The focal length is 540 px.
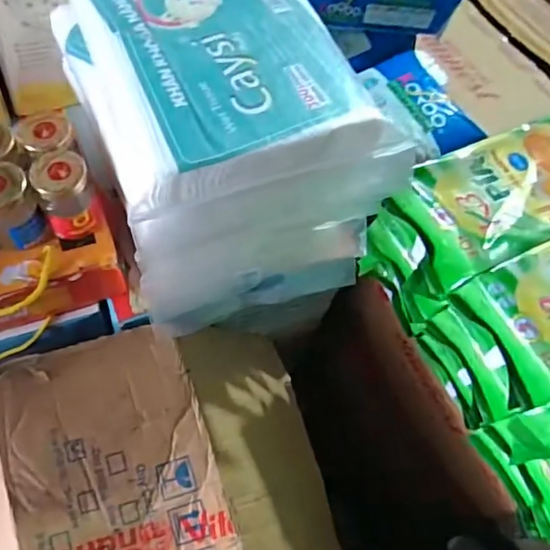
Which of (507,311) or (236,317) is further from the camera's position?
(236,317)

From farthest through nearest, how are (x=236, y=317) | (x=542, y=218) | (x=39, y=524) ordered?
1. (x=236, y=317)
2. (x=542, y=218)
3. (x=39, y=524)

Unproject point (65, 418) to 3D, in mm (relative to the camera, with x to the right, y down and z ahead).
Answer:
(-197, 135, 477)

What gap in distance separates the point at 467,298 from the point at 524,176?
131 millimetres

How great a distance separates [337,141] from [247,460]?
314mm

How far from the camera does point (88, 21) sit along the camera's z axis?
475mm

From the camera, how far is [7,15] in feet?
1.78

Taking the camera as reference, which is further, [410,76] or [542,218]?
[410,76]

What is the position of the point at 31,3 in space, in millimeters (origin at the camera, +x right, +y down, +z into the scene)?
(-253, -278, 544)

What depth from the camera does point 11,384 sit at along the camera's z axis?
47.2 cm

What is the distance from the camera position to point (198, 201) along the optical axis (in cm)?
41.8

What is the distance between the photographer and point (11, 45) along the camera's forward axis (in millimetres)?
563

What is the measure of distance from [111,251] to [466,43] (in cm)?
71.0

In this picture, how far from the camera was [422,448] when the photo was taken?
0.74 m

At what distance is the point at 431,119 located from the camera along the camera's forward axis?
2.301 ft

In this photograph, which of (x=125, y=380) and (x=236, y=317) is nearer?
(x=125, y=380)

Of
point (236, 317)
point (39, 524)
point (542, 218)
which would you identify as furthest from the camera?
point (236, 317)

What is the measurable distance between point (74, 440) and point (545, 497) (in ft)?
1.36

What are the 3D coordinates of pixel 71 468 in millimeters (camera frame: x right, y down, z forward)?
(-187, 178, 464)

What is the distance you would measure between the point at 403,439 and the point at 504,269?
382 mm

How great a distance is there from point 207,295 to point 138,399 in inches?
4.77

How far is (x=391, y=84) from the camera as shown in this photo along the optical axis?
723 millimetres

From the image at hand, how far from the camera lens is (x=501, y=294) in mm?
451
